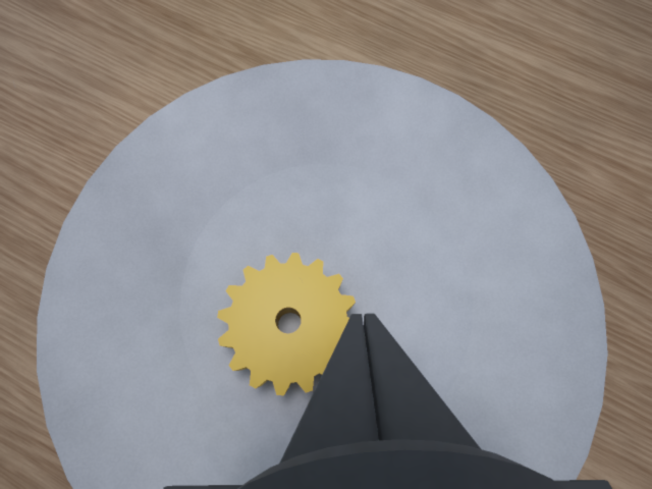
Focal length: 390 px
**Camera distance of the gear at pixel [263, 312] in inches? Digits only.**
6.0

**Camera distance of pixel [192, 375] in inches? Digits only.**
6.3

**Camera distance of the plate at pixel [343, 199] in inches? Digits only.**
7.4

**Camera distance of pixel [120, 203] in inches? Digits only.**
6.7

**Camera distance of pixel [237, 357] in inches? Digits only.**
5.8

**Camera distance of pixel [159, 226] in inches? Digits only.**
6.8

